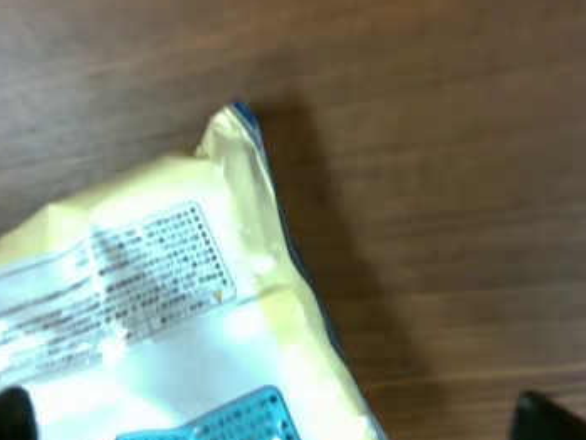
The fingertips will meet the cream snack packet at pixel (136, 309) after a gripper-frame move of 4.3 centimetres to the left, 2.7 centimetres down and 7.2 centimetres forward.
